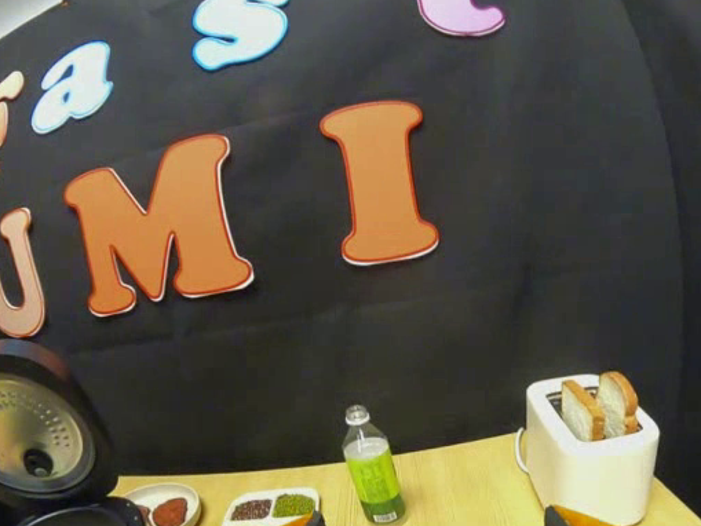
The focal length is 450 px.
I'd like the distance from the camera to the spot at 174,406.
roughly 77.0 cm
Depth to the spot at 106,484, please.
roughly 42.6 cm
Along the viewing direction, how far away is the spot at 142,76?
roughly 70.7 cm
